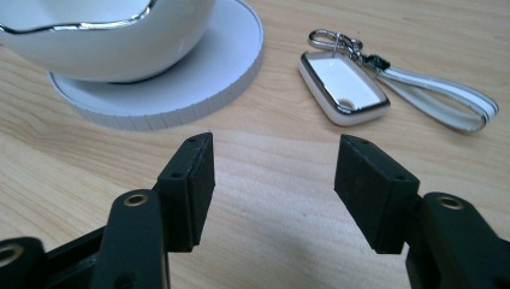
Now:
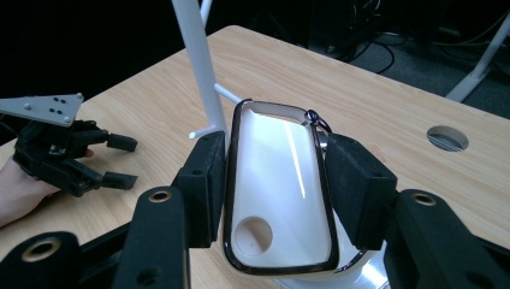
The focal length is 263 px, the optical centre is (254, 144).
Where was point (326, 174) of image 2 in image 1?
moved
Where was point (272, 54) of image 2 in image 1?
out of view
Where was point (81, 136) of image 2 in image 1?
out of view
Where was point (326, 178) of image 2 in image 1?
moved
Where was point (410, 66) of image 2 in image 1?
out of view
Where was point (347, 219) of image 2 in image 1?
on the gripper
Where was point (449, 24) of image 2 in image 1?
out of view
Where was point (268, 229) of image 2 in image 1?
moved
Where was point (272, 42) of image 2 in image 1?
out of view
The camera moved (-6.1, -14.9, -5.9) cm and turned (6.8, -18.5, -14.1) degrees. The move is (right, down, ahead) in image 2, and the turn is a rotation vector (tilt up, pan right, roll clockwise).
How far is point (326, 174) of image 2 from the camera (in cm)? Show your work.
Same point in image 1: it moved, so can't triangulate
Depth ≈ 10.6 cm
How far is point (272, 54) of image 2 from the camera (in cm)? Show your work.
Same point in image 1: out of view, so can't triangulate
Depth ≈ 55.4 cm
